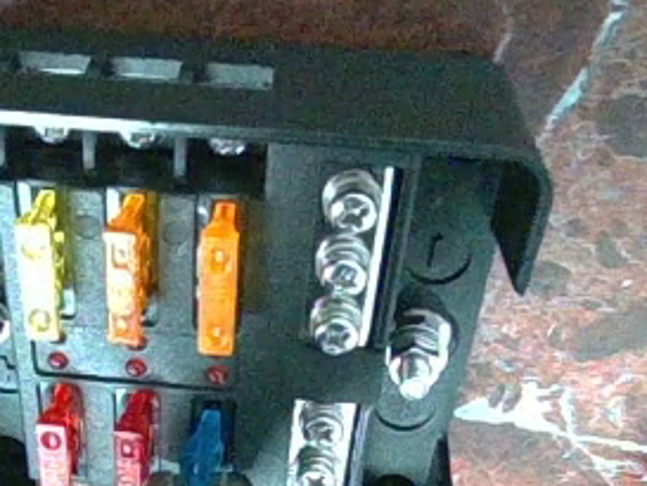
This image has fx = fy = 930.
1. How far away from the viewer does the blue fuse near (207, 449) sit in millimeters? Spell it out.
One hundred forty-five millimetres.
2. What depth does the camera see the fuse box near (250, 107) at in millimeters? Spell it out.
One hundred seventeen millimetres.
3. is the spot at (8, 411) more distant from the lens than the spot at (487, 145)
Reply YES or NO.
YES.
4. Which of the two, the spot at (53, 451) or the spot at (487, 427), is further from the camera?
The spot at (487, 427).
5. How far into the scene is the spot at (470, 62), counting from the camera in millimeters? Spell it out.
One hundred thirty-six millimetres.
